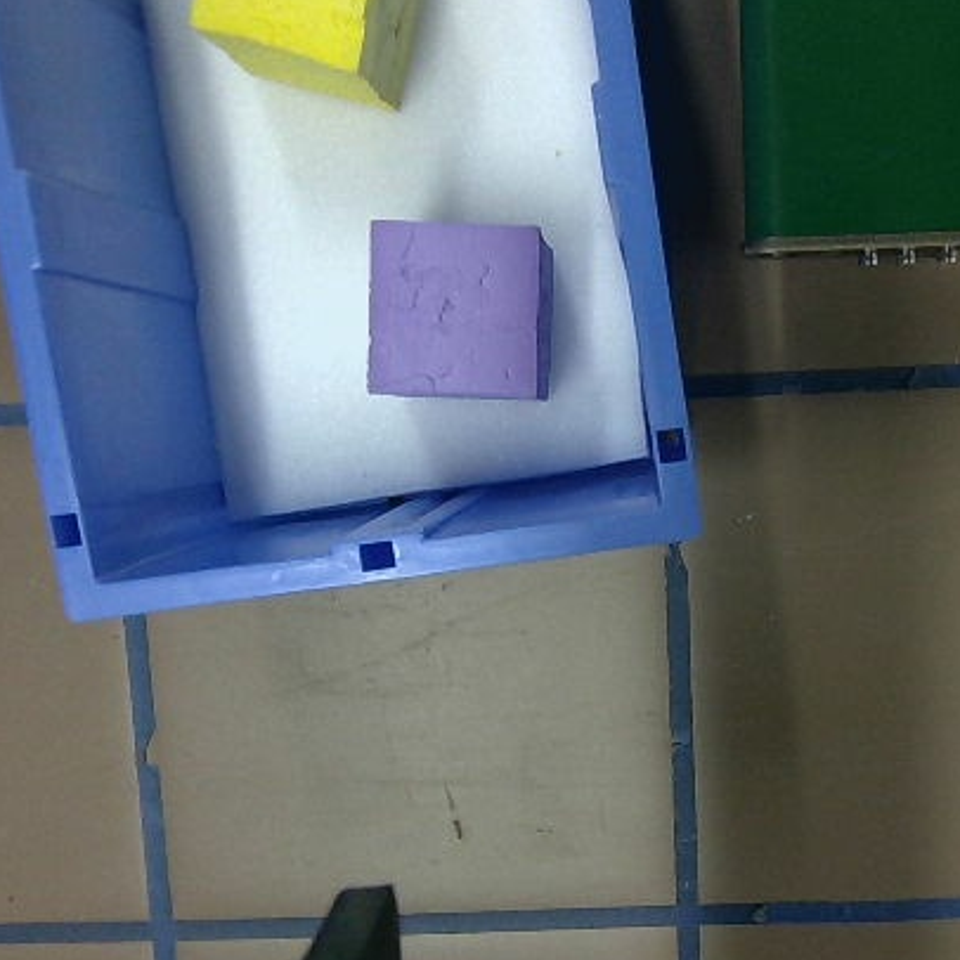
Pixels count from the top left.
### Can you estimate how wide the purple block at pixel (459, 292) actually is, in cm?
It's about 6.1 cm across.

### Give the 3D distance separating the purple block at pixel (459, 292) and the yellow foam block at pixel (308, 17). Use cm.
Straight line: 10.3 cm.

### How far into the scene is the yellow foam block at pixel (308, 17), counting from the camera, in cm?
Roughly 36.7 cm.

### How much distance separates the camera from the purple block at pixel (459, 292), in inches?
Depth: 14.8 in.

